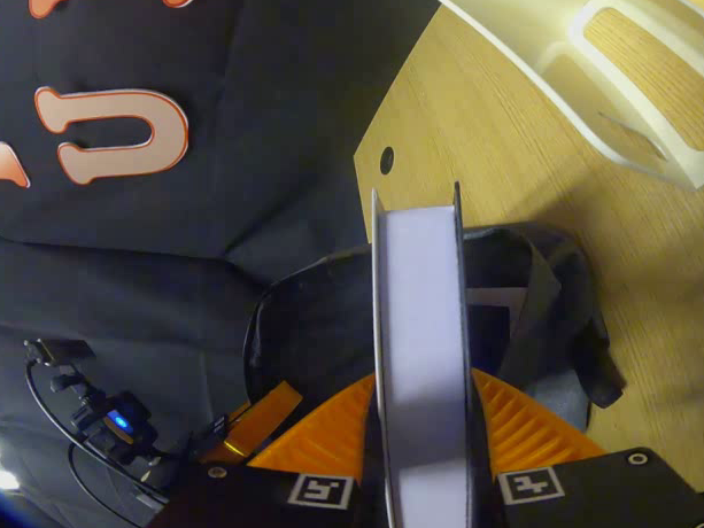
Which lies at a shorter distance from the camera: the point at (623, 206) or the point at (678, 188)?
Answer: the point at (678, 188)
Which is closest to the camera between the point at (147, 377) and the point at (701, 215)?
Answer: the point at (701, 215)
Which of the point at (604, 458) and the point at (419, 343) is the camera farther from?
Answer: the point at (419, 343)
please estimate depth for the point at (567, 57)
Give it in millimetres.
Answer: 236 mm
